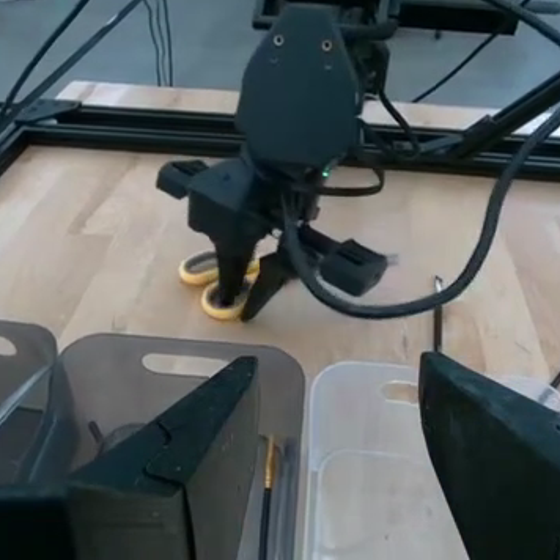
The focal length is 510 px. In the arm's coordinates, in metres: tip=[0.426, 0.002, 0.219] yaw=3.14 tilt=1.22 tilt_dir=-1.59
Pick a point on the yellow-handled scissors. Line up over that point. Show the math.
Yellow-handled scissors: pixel (186, 276)
Going straight down, the gripper lands: below the image
Gap right in the image ≈ -0.092 m
Gap up in the image ≈ 0.271 m
Image right, in the arm's axes = (cos(yaw), sin(yaw)) = (cos(3.14), sin(3.14)) = (-1.000, 0.002)
Image up, in the arm's axes = (-sin(yaw), cos(yaw)) = (-0.002, -1.000)
Move = gap right × image right + gap up × image up = -0.092 × (-1.000, 0.002) + 0.271 × (-0.002, -1.000) = (0.091, -0.271) m
Goal = tip + move = (0.426, 0.002) + (0.091, -0.271) = (0.517, -0.269) m
Length of the move = √(0.091² + (-0.271)²) = 0.286 m
Lined up to begin with (within 0.02 m)? 0.286 ≥ 0.02, so no
